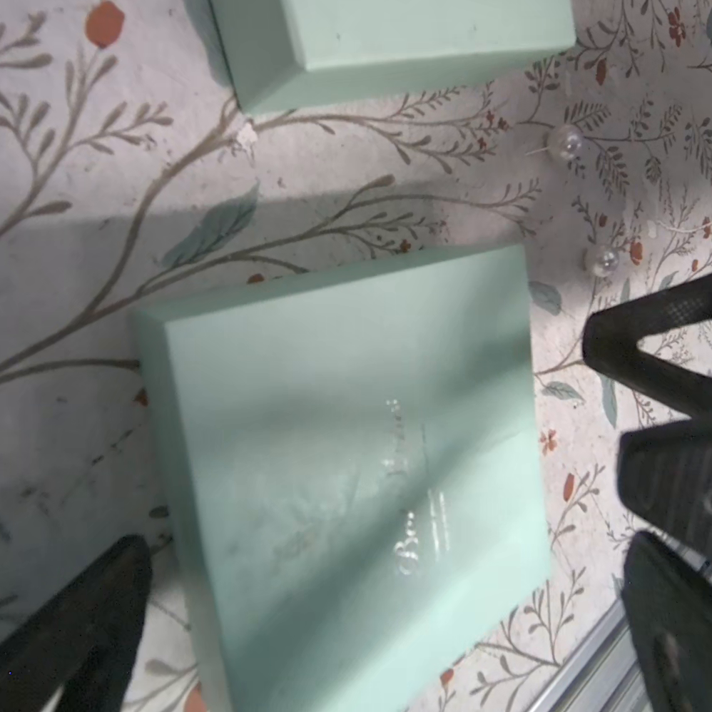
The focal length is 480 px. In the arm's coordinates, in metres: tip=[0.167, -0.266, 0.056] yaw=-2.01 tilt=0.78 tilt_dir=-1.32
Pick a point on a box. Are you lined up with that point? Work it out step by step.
Box: at (352, 453)
Going straight down, the gripper lands at: (367, 547)
Offset right in the image ~ -0.004 m
Offset up in the image ~ 0.019 m
Image right, in the arm's axes = (cos(yaw), sin(yaw)) = (cos(-2.01), sin(-2.01)) = (-0.425, -0.905)
Image up, in the arm's axes = (-sin(yaw), cos(yaw)) = (0.905, -0.425)
Move = offset right * image right + offset up * image up = -0.004 * (-0.425, -0.905) + 0.019 * (0.905, -0.425) = (0.019, -0.004) m
New position = tip + move = (0.167, -0.266) + (0.019, -0.004) = (0.186, -0.270) m
Length of the move = sqrt(0.019**2 + (-0.004)**2) = 0.019 m
Lined up (within 0.02 m)? 0.019 < 0.02, so yes
